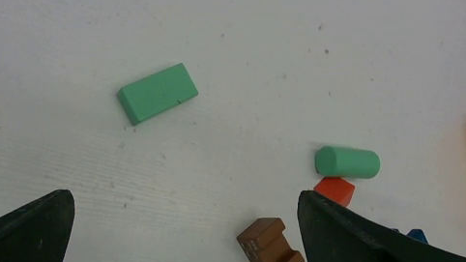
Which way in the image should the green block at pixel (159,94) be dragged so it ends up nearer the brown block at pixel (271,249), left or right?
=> right
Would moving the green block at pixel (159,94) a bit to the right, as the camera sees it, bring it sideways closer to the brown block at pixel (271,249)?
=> yes
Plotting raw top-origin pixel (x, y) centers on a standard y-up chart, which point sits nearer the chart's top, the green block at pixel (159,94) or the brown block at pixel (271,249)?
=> the brown block
